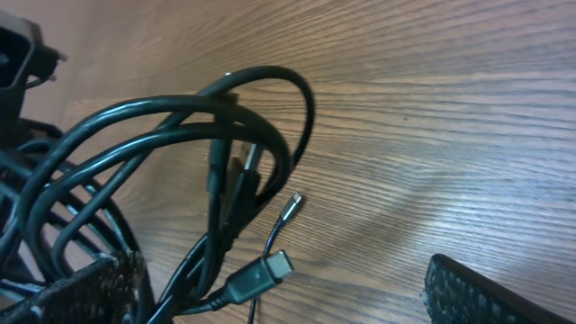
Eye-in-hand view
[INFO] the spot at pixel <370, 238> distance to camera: 9.0in.
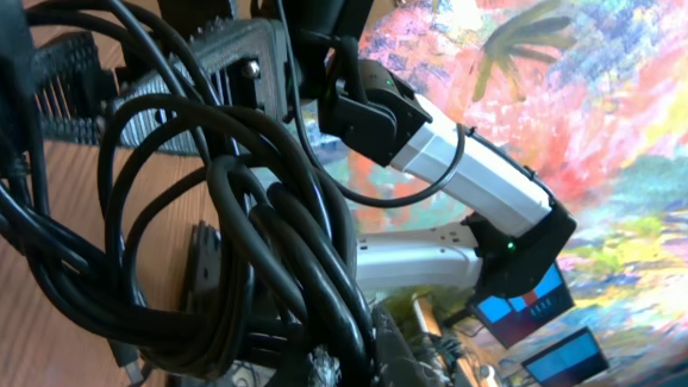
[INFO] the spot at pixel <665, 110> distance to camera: 44.5in.
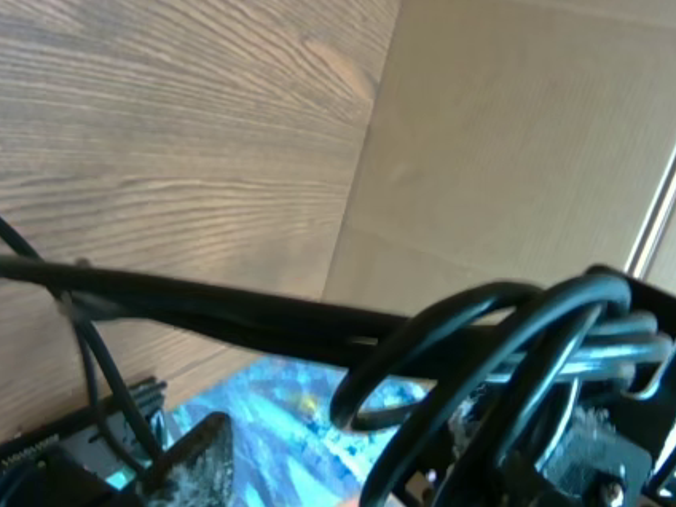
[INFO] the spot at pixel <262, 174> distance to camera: 23.0in.
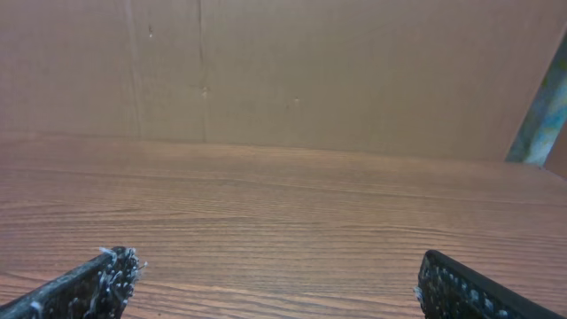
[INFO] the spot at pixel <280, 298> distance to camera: 11.5in.
